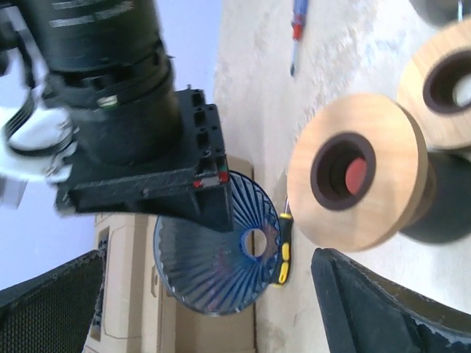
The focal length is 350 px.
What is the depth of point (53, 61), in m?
0.140
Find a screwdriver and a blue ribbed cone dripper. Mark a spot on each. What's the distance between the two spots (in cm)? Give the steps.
Screwdriver: at (294, 28), depth: about 54.7 cm
Blue ribbed cone dripper: at (213, 276), depth: about 24.3 cm
Gap in the image plane: about 34.1 cm
Depth gap = 54.7 - 24.3 = 30.4 cm
Total distance = sqrt(gap in the image plane^2 + depth gap^2) = sqrt(34.1^2 + 30.4^2) = 45.7 cm
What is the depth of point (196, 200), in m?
0.224
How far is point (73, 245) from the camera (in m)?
0.647
